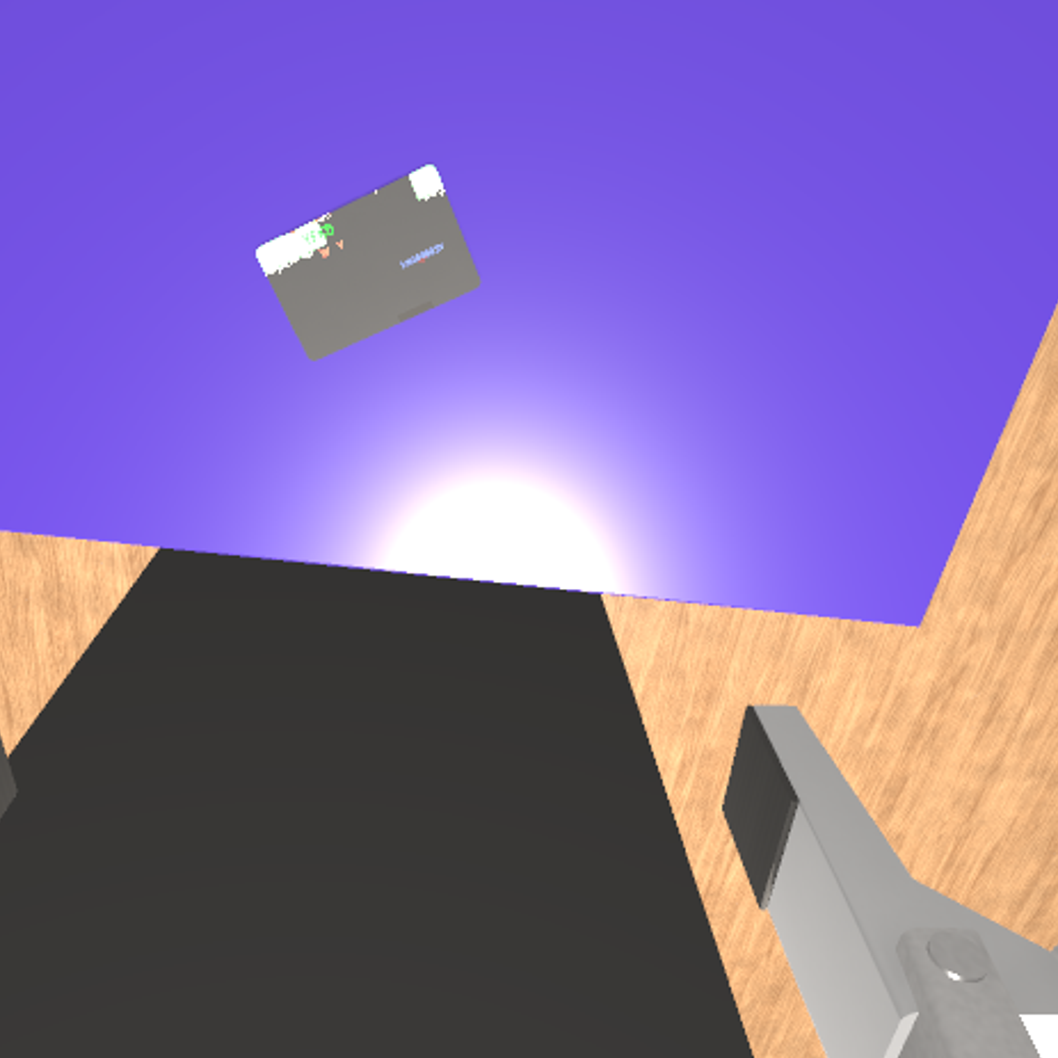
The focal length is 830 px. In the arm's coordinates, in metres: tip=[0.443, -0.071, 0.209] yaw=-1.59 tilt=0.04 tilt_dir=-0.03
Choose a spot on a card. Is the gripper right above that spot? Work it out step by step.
Card: pixel (371, 263)
Where the gripper would land: (426, 323)
Error right in the image: about -0.024 m
Error up in the image: about 0.026 m
Image right, in the arm's axes = (cos(yaw), sin(yaw)) = (cos(-1.59), sin(-1.59)) = (-0.019, -1.000)
Image up, in the arm's axes = (-sin(yaw), cos(yaw)) = (1.000, -0.019)
Move = error right * image right + error up * image up = -0.024 * (-0.019, -1.000) + 0.026 * (1.000, -0.019) = (0.026, 0.024) m
New position = tip + move = (0.443, -0.071) + (0.026, 0.024) = (0.469, -0.047) m
Distance to move = sqrt(0.026^2 + 0.024^2) = 0.035 m
Lined up (within 0.02 m)? 0.035 >= 0.02, so no
